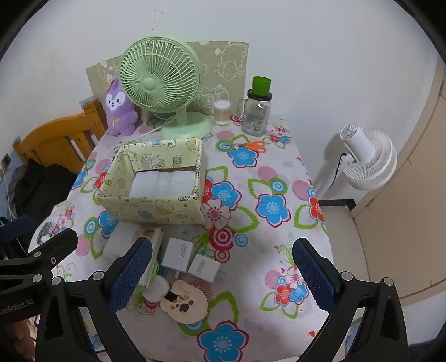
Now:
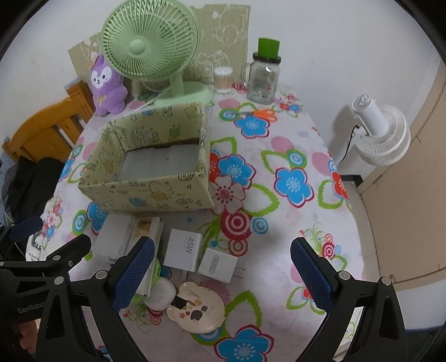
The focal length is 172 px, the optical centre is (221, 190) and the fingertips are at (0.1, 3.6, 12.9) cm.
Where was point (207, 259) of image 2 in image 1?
[196, 262]
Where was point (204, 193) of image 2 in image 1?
[197, 212]
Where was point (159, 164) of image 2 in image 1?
[163, 186]
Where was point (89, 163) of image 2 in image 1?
[107, 179]
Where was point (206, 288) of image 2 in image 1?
[193, 286]
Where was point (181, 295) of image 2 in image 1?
[173, 290]
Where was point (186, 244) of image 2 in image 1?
[180, 249]
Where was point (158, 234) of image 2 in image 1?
[159, 241]
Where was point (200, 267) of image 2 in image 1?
[190, 268]
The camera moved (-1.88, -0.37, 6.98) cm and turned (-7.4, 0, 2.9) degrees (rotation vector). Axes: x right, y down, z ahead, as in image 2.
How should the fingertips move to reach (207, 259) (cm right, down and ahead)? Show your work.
In image 1: (196, 262)
Lens distortion: too large to triangulate
Depth: about 21.8 cm
Right of the camera: about -2.0 cm
Down from the camera: about 9.2 cm
Offset = (right, down, depth) - fingertips = (-2.0, 9.2, 21.8) - (0.1, 3.6, 12.9) = (-2.1, 5.6, 8.9) cm
Would closing now pinch that exact spot? no
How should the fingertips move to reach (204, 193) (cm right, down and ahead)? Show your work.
In image 1: (197, 212)
Lens distortion: small
With the camera's turn undone = (197, 212) rotated by (7.4, 0, -2.9) degrees = (198, 191)
Shift in x = 198 - 204 = -6 px, too small to triangulate
Depth: about 21.9 cm
Right of the camera = (x - centre x) * depth / focal length = (204 - 221) * 21.9 / 172 = -2.2 cm
Down from the camera = (y - centre y) * depth / focal length = (193 - 190) * 21.9 / 172 = 0.4 cm
Offset = (right, down, depth) - fingertips = (-2.2, 0.4, 21.9) - (0.1, 3.6, 12.9) = (-2.3, -3.2, 9.0) cm
Would closing now pinch that exact spot? no
